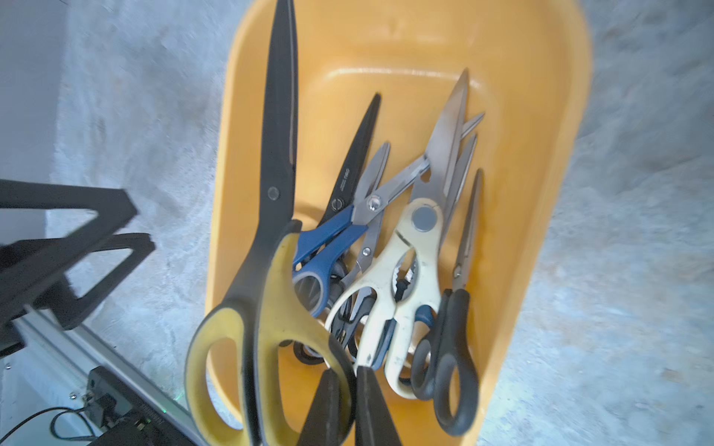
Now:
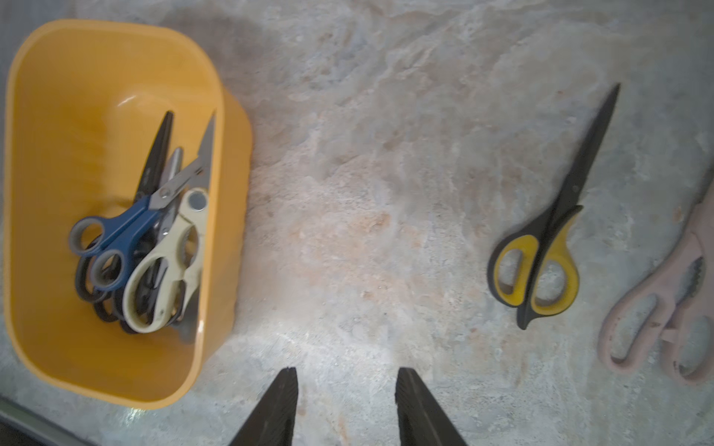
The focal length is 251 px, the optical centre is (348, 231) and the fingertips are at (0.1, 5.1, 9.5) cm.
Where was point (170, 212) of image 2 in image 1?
[373, 229]
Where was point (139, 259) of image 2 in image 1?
[334, 284]
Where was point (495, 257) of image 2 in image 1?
out of view
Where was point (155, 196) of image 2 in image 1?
[360, 206]
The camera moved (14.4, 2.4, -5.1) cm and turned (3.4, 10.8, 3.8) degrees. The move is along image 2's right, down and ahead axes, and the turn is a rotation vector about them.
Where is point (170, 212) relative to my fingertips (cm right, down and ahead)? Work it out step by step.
Same point in image 1: (373, 229)
Lens distortion: small
Corrected for the turn = (373, 229) rotated by (-3.4, -10.8, -3.8) degrees = (326, 244)
Disparity in x = 326 − 170 = 156 px
Pixels from centre = 326 − 348 = -22 px
Depth = (focal length × move right − pixels from centre × move ahead) ÷ disparity = (251 × 14.4 − (-22) × (-5.1)) ÷ 156 = (3614.4 − 112.2) ÷ 156 = 3502.2 ÷ 156 = 22.4 cm
Right of the camera = (x − centre x) × depth ÷ focal length = (170 − 348) × 22.4 ÷ 251 = -15.9 cm
Down from the camera = (y − centre y) × depth ÷ focal length = (212 − 231) × 22.4 ÷ 251 = -1.7 cm
Offset = (right, down, depth) − fingertips = (-15.9, -1.7, 22.4) − (0.1, 5.1, 9.5) = (-16.0, -6.8, 12.9) cm
Between the fingers? no
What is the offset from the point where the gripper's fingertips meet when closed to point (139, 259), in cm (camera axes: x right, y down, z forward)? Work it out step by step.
Same point in image 1: (334, 284)
Lens distortion: small
Corrected for the turn = (334, 284) rotated by (-3.4, -10.8, -3.8) degrees = (289, 304)
Disparity in x = 289 − 139 = 150 px
Pixels from centre = 289 − 348 = -59 px
Depth = (focal length × move right − pixels from centre × move ahead) ÷ disparity = (251 × 14.4 − (-59) × (-5.1)) ÷ 150 = (3614.4 − 300.9) ÷ 150 = 3313.5 ÷ 150 = 22.1 cm
Right of the camera ≈ -18.4 cm
Down from the camera ≈ 2.3 cm
Offset = (right, down, depth) − fingertips = (-18.4, 2.3, 22.1) − (0.1, 5.1, 9.5) = (-18.5, -2.8, 12.6) cm
Between the fingers? no
